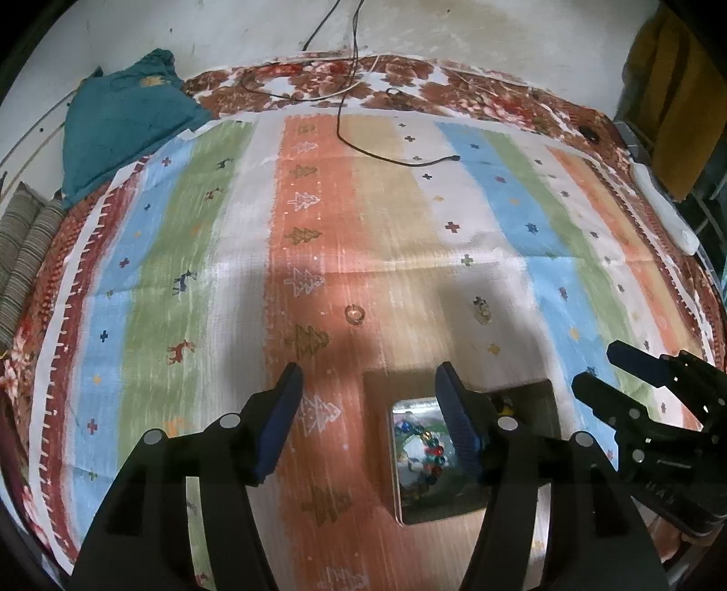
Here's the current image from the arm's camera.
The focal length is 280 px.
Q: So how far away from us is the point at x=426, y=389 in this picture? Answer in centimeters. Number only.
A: 24.4
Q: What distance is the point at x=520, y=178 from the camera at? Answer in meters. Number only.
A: 0.439
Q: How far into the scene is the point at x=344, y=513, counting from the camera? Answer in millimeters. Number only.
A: 177
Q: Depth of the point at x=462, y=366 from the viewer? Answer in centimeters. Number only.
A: 25.8
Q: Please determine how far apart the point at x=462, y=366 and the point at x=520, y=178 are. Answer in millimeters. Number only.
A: 401
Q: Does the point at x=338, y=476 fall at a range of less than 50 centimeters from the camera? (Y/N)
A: Y.
